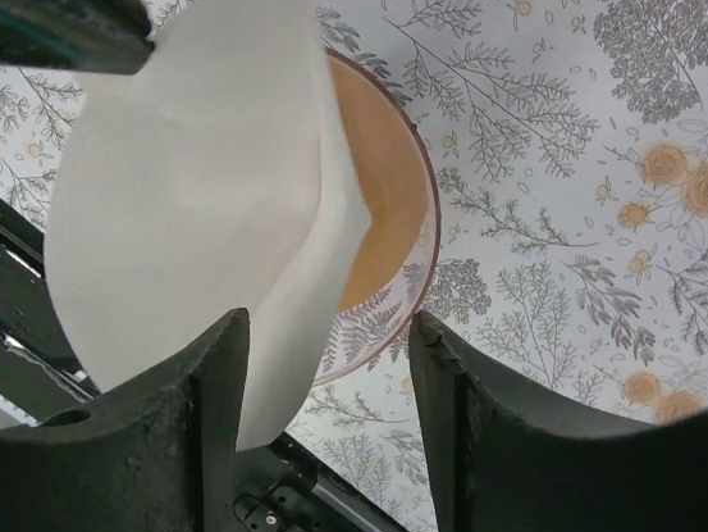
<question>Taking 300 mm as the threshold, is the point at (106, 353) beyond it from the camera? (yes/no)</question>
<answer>No.</answer>
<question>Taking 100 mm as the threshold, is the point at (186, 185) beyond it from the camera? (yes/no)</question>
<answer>Yes.</answer>
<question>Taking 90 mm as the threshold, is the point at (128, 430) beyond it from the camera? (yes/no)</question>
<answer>No.</answer>
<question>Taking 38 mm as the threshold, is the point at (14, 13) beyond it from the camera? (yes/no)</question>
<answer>Yes.</answer>
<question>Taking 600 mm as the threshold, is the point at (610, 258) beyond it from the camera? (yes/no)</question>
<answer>No.</answer>
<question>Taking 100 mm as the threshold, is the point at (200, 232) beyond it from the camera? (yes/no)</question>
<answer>Yes.</answer>
